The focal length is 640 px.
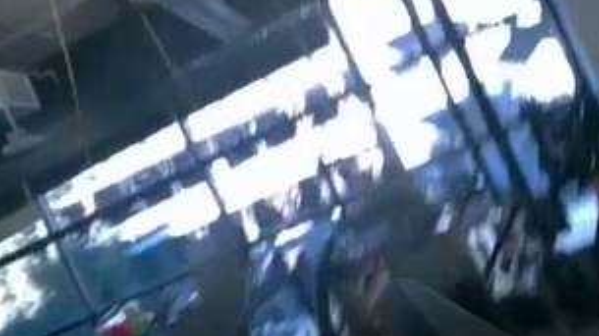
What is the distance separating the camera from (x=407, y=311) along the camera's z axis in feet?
0.309

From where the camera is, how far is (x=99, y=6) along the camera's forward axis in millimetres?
4506

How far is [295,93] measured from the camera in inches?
180.92

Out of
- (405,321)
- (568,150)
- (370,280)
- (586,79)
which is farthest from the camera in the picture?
(586,79)

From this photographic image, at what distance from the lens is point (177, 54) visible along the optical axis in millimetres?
4642

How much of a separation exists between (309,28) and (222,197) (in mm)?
1365

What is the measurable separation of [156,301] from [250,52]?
6.300ft

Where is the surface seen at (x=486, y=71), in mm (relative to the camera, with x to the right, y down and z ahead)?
(1298, -670, 4521)

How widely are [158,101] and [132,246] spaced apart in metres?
1.070

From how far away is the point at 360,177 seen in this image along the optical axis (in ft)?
14.898

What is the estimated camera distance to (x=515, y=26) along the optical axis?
451.7 cm

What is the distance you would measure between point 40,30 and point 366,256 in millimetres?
3207

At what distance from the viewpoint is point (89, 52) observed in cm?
464.8

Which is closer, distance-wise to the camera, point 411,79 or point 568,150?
point 568,150

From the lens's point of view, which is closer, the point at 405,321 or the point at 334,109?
the point at 405,321

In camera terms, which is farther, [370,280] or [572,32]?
[572,32]

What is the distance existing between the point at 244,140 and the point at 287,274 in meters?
1.001

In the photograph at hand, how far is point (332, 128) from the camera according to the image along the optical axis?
14.985ft

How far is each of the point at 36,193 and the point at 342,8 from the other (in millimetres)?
2604

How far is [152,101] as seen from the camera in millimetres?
4616

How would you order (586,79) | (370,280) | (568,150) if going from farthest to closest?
(586,79) > (568,150) > (370,280)

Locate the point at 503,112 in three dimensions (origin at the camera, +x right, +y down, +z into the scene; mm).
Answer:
(1418, -381, 4507)

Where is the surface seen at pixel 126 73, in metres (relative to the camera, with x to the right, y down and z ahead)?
(-1.271, -0.690, 4.633)
